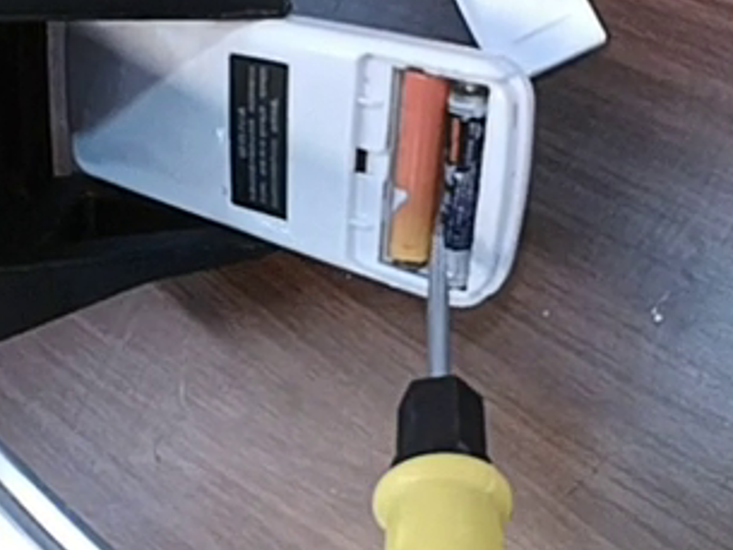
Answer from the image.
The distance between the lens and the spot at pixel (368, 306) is 23.8 cm.
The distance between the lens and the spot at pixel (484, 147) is 15.9 cm.
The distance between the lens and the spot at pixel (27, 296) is 18.6 cm.
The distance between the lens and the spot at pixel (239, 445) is 24.6 cm.
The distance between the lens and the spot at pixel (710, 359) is 20.4 cm.
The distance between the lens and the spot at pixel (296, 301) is 24.6 cm.
